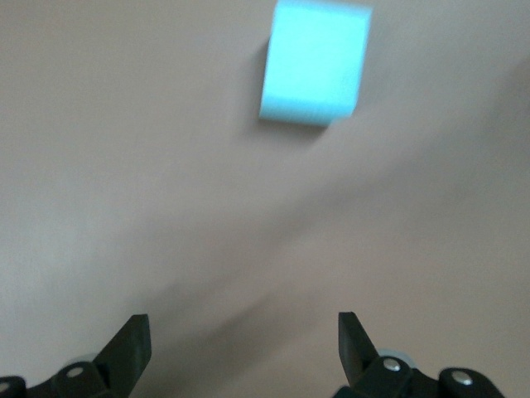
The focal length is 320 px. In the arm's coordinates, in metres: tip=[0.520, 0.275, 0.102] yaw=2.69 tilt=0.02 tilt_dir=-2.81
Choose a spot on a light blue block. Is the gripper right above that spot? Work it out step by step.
Light blue block: pixel (319, 37)
Going straight down, the gripper lands at: (251, 258)
Offset right in the picture ~ 0.046 m
Offset up in the picture ~ 0.155 m
Picture right, in the arm's axes = (cos(yaw), sin(yaw)) = (cos(2.69), sin(2.69)) = (-0.900, 0.436)
Picture up, in the arm's axes = (-sin(yaw), cos(yaw)) = (-0.436, -0.900)
Move = offset right * picture right + offset up * picture up = 0.046 * (-0.900, 0.436) + 0.155 * (-0.436, -0.900) = (-0.109, -0.119) m
New position = tip + move = (0.520, 0.275) + (-0.109, -0.119) = (0.411, 0.156) m
Length of the move = sqrt((-0.109)**2 + (-0.119)**2) = 0.161 m
Lined up (within 0.02 m)? 0.161 >= 0.02, so no
